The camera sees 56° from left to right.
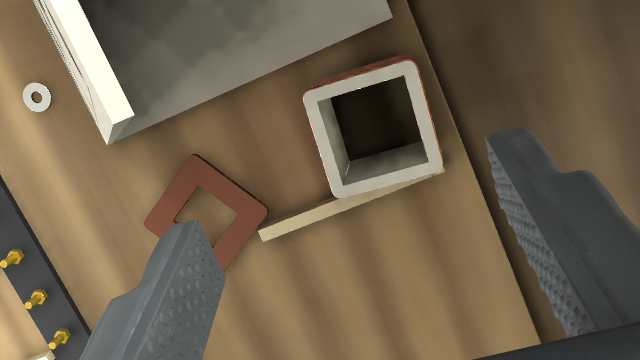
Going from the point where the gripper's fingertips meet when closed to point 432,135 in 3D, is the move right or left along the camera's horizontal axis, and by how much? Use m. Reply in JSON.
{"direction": "right", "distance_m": 0.047}

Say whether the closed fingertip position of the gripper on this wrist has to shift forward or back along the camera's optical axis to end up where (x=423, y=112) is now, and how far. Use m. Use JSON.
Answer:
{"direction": "forward", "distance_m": 0.132}

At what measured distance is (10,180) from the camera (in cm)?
38.1

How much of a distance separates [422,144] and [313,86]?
77 millimetres

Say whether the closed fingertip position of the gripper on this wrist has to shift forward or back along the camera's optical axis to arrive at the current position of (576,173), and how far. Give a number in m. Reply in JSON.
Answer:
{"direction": "back", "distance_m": 0.041}

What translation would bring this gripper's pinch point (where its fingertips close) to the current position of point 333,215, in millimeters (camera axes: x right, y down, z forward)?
(1, 13, 208)

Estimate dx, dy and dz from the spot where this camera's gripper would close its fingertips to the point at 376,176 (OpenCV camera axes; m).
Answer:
(0.021, -0.010, 0.142)

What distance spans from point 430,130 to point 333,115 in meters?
0.07

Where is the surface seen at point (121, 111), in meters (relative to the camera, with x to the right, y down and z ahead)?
(-0.026, -0.009, 0.080)

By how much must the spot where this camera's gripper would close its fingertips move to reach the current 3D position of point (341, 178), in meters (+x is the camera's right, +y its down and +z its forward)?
(0.004, -0.009, 0.146)

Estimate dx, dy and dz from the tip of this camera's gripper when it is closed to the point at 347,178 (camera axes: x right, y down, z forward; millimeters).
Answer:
(7, -9, 157)

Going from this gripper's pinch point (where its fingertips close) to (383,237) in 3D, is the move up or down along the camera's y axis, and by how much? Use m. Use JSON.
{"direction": "down", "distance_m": 0.027}

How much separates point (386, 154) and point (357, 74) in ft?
0.22

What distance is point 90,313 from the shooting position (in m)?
0.40

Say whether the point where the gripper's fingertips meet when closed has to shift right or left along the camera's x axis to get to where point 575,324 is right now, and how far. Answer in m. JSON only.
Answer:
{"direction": "right", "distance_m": 0.033}

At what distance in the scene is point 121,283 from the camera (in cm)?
39.0

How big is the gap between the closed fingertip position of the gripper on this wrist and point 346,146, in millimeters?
199

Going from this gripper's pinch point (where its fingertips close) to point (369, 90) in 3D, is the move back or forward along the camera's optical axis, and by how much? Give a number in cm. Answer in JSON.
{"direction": "forward", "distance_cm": 18.7}

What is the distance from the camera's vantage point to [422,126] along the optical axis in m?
0.29

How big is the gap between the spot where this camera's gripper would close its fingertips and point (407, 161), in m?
0.16
